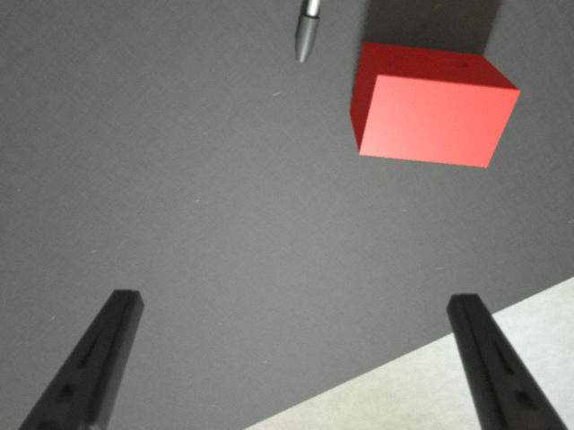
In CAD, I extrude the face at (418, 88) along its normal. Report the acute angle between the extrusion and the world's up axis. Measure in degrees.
0°
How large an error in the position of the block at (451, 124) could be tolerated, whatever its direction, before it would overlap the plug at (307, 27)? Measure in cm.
2.5 cm
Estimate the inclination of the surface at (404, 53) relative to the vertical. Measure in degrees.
0°
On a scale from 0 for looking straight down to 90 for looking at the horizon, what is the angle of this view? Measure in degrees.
37°
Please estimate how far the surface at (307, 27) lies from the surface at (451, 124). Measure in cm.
8.3 cm
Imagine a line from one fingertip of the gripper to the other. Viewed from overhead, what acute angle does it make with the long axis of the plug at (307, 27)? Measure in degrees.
78°
